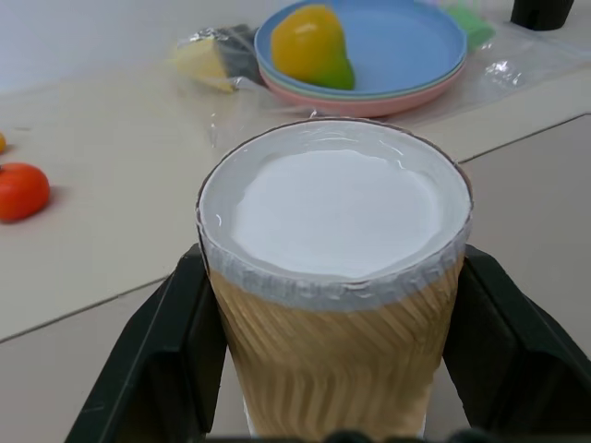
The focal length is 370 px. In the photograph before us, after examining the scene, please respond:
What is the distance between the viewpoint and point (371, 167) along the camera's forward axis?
0.278ft

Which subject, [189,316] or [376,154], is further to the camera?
[376,154]

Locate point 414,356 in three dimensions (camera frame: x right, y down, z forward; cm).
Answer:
(2.2, 2.5, 6.7)

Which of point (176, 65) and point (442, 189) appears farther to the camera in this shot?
point (176, 65)

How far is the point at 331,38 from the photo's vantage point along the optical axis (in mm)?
288

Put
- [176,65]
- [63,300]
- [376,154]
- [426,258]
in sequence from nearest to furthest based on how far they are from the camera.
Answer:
[426,258]
[376,154]
[63,300]
[176,65]

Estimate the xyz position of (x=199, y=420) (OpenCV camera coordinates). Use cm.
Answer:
(-1.8, 3.7, 6.7)

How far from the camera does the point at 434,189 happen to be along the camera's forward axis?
0.077 m

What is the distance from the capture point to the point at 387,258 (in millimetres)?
63

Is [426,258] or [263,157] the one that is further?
[263,157]

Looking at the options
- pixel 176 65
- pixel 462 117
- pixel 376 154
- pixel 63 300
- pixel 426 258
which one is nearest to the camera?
pixel 426 258

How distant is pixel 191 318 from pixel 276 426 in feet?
0.108

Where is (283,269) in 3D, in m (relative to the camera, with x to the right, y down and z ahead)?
(-0.002, 0.008, 0.062)

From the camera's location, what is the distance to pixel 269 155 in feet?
0.290

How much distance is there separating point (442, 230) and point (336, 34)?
271 millimetres

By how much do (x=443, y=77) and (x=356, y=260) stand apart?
0.286m

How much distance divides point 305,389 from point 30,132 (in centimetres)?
41.4

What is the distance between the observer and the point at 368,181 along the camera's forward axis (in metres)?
0.082

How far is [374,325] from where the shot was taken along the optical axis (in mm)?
60

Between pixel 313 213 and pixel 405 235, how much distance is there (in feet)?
0.062

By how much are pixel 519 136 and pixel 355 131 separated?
9.82 inches

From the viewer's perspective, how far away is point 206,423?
6.8cm

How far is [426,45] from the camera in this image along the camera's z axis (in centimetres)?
35.1
